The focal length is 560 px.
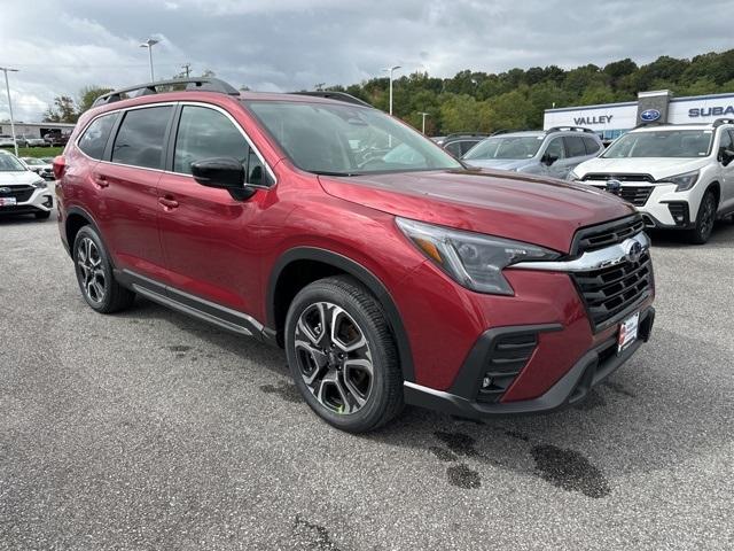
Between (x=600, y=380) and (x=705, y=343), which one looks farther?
(x=705, y=343)

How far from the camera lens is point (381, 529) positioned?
2.20 m

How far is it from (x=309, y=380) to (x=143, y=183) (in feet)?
6.32

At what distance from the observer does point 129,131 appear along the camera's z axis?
14.2 ft

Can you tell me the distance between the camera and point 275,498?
239cm

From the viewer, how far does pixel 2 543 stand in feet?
6.93

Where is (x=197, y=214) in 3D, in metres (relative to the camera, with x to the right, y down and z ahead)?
(-1.03, -0.37, 3.41)

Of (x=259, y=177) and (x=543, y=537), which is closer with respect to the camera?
(x=543, y=537)

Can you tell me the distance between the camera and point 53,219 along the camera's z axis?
12344 mm

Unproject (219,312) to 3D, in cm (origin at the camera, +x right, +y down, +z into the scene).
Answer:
(-91, 23, 346)

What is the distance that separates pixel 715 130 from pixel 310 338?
833 centimetres

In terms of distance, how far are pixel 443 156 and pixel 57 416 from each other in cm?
293

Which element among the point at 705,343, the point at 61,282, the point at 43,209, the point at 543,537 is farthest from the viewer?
the point at 43,209

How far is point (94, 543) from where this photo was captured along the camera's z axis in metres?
2.11

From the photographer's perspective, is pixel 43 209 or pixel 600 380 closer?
pixel 600 380

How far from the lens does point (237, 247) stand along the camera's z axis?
319cm

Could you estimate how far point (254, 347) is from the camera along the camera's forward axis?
4141 mm

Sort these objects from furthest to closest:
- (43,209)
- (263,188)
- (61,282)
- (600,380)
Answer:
1. (43,209)
2. (61,282)
3. (263,188)
4. (600,380)

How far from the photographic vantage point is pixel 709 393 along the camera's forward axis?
333 cm

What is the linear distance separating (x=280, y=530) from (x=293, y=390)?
127cm

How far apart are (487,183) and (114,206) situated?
9.31ft

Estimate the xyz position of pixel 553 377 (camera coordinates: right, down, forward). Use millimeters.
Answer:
(780, 425, 2352)

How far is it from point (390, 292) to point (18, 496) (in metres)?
1.81
